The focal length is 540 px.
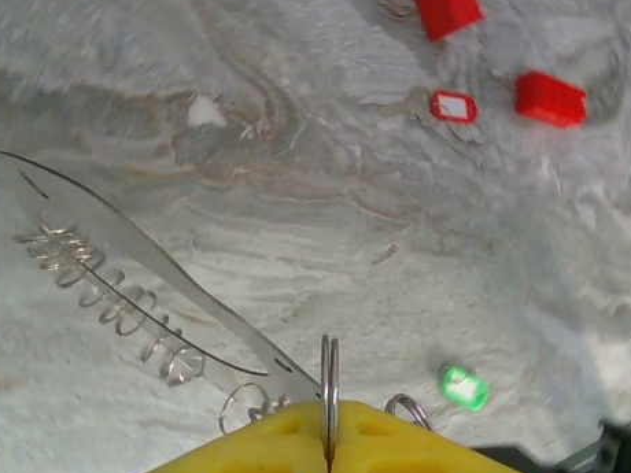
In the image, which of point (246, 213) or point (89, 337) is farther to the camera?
point (246, 213)

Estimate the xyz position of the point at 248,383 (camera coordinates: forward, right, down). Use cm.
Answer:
(30.5, -3.8, 8.3)

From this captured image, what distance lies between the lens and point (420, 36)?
38.8cm

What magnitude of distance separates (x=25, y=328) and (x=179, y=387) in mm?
81

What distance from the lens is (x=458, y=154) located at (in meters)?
0.402

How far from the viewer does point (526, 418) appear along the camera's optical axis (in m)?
0.427

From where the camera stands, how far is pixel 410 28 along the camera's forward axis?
38.3 cm

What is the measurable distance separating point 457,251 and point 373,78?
0.139 meters

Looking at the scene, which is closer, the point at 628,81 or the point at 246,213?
the point at 246,213

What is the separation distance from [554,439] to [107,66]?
0.433 m

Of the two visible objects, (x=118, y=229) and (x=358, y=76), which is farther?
(x=358, y=76)

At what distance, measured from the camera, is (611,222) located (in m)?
0.504

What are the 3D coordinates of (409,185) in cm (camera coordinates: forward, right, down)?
(37.5, 6.6, -3.5)

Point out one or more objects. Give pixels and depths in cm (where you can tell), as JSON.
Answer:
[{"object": "red-and-white key", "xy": [454, 107], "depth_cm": 39.9}, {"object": "keyring", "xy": [329, 373]}, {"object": "counter", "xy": [78, 23], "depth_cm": 26.7}]

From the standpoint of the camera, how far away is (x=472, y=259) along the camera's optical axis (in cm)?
40.4

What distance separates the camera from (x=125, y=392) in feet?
0.886

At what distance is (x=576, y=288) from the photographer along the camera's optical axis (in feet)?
1.543

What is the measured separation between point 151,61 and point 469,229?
0.252m
